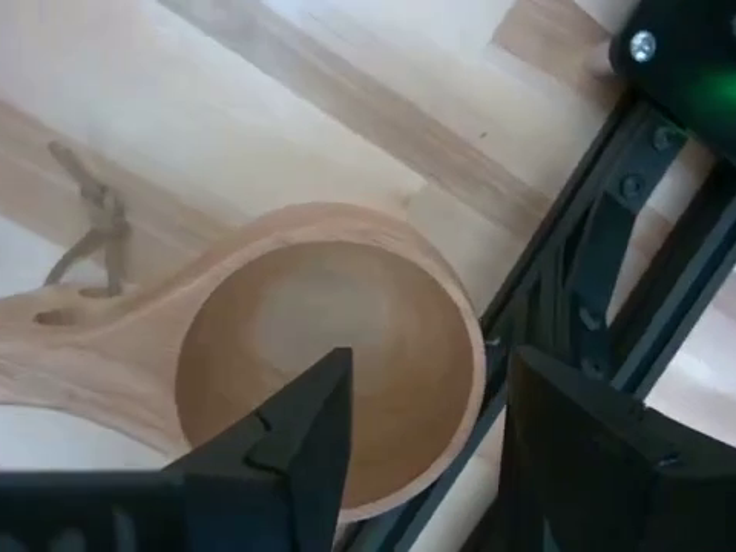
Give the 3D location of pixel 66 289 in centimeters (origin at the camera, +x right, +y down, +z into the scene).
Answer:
(-10.5, 0.5, 17.5)

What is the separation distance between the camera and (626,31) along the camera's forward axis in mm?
169

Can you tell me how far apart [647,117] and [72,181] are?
0.207 metres

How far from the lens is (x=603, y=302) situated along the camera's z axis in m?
0.167

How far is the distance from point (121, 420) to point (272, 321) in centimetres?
7.1

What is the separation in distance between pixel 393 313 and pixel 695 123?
13.1 centimetres

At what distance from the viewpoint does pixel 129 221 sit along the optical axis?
18.1 cm

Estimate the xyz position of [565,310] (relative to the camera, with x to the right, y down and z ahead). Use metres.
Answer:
(0.066, 0.012, 0.163)

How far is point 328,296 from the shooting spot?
19.4 centimetres

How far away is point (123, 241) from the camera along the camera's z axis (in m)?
0.182

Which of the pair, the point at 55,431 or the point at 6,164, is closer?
the point at 6,164

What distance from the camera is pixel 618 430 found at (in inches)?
2.58

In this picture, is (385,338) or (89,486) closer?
(89,486)

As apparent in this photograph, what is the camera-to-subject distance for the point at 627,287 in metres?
0.214

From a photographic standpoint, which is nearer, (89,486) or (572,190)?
(89,486)

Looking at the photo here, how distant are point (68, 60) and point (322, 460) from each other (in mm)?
165

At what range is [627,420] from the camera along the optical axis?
2.68 inches
